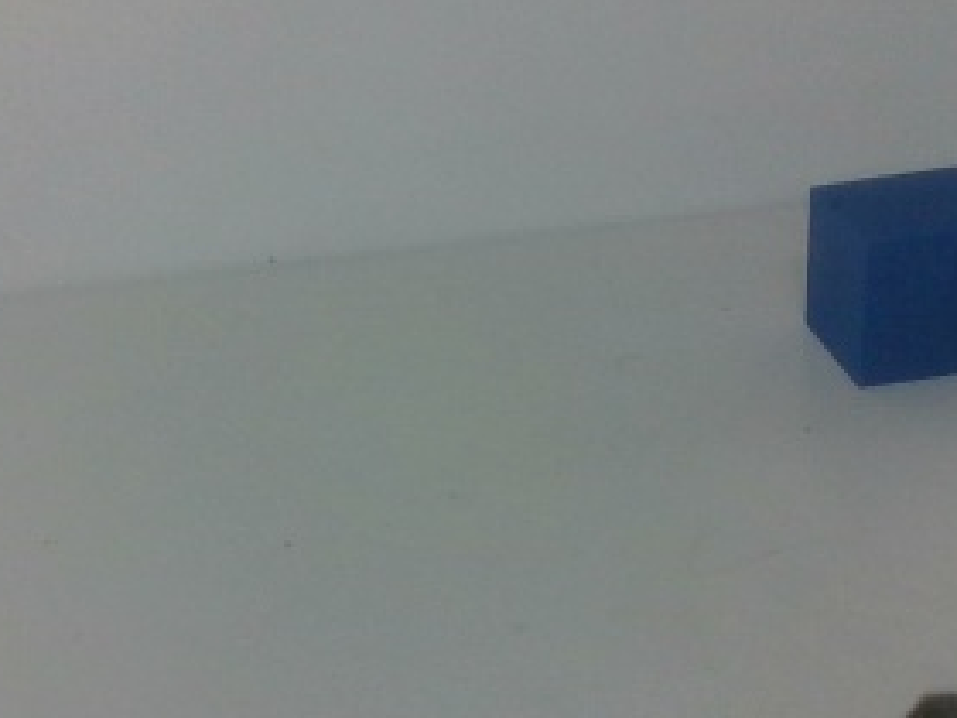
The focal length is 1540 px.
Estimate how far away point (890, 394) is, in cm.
50.3
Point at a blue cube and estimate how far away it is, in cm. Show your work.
Location: (914, 271)
Edge pixels: (917, 172), (917, 377)
Span in pixels = 377 - 172 = 205 px
Real span ~ 7.1 cm
Distance = focal length * real span / span in pixels = 1540 * 7.1 / 205 = 53.3 cm
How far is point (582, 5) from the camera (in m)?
0.600
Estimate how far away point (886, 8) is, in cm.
60.4
